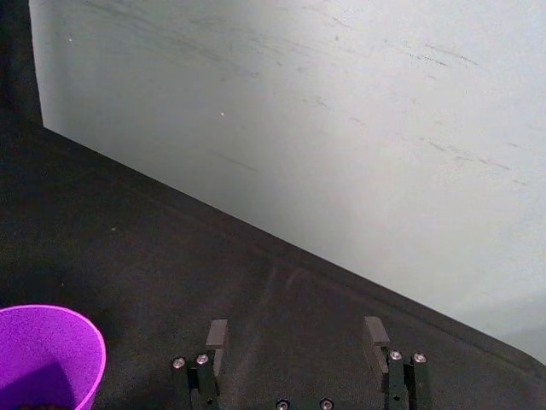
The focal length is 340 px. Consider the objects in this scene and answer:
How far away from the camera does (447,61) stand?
1.808ft

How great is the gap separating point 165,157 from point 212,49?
271mm

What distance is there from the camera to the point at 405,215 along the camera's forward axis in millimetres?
664

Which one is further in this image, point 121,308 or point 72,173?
point 72,173

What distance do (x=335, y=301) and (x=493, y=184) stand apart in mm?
428

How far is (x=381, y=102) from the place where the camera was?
0.606 metres

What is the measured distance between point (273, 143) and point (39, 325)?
0.581m

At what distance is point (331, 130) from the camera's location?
0.651 metres

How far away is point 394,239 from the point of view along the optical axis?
689mm

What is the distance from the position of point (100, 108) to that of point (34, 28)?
0.234 metres

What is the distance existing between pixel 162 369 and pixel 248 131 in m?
0.541

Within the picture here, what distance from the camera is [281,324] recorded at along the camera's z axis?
0.308 m

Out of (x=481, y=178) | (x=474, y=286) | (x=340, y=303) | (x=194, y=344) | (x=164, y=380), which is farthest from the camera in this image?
(x=474, y=286)

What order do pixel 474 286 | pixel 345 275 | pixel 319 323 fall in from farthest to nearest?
pixel 474 286
pixel 345 275
pixel 319 323

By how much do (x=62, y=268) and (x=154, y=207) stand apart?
0.130m

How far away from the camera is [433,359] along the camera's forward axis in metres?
0.330

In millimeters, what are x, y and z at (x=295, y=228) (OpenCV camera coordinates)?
(52, 51, 754)

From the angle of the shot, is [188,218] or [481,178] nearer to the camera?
[188,218]

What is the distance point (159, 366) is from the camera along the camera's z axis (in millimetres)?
240

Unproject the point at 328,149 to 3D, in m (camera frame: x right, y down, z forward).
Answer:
(0.112, -0.110, 0.666)

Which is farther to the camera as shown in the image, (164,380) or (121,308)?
(121,308)

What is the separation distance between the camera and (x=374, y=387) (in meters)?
0.283

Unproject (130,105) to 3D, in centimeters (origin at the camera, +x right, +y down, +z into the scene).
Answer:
(-32.9, -23.3, 77.9)
